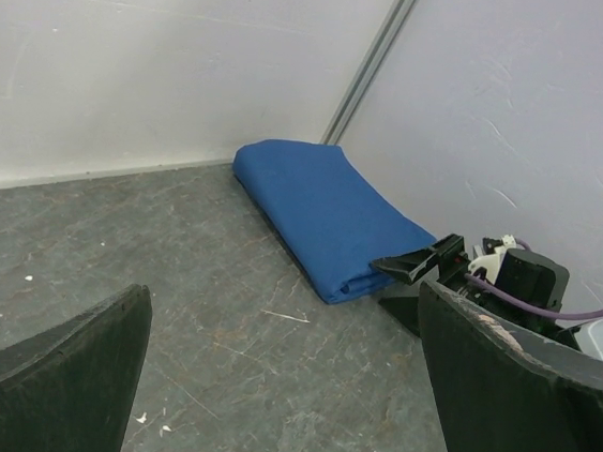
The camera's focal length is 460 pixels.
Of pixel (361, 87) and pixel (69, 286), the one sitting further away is pixel (361, 87).
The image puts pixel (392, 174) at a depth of 93.8cm.
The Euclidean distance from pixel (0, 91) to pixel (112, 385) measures 54.1cm.
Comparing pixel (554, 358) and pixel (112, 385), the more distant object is pixel (112, 385).
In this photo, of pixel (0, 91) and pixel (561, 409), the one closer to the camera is pixel (561, 409).
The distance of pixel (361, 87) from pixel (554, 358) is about 90.9cm.
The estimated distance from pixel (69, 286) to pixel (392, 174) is 64.1cm.
